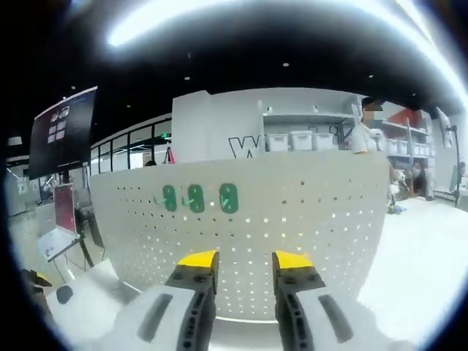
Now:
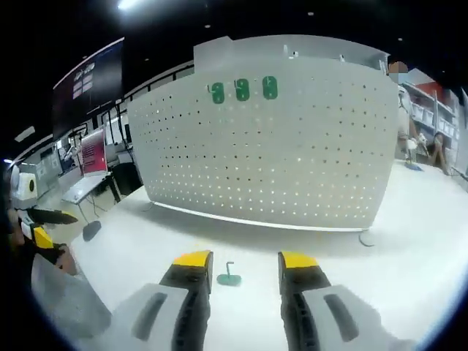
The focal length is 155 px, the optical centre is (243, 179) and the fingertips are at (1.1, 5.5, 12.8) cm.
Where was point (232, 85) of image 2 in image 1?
[185, 191]
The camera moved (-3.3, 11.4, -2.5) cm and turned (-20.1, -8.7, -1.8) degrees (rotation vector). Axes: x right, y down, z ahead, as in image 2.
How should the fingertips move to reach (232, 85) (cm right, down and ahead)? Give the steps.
Same point in image 1: (185, 191)
Lens distortion: too large to triangulate
Estimated depth ~ 25.5 cm
Right of the camera ~ -2.1 cm
Down from the camera ~ -18.0 cm
From the fingertips = (right, down, depth) - fingertips = (-2.1, -18.0, 25.5) - (1.1, 5.5, 12.8) = (-3.2, -23.5, 12.7) cm
Between the fingers? no
